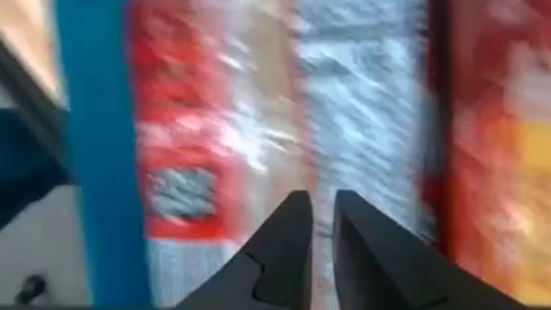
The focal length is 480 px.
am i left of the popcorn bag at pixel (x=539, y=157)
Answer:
Yes
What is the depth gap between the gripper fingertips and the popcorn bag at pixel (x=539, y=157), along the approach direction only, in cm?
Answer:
2.6 cm
